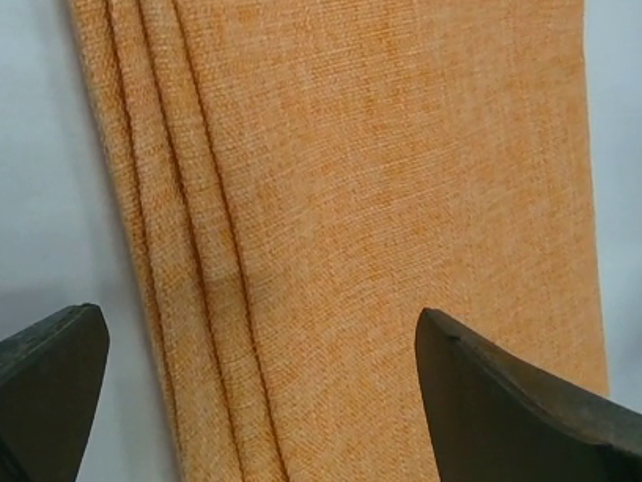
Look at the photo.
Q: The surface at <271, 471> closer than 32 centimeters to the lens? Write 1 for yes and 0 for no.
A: 1
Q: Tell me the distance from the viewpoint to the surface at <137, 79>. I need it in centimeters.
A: 16.9 centimeters
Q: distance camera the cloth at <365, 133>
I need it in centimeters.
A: 22.7 centimeters
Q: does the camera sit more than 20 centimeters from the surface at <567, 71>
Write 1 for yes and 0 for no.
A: 1
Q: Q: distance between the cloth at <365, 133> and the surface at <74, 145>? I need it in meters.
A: 0.106 meters
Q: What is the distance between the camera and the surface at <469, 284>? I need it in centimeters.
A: 27.2 centimeters
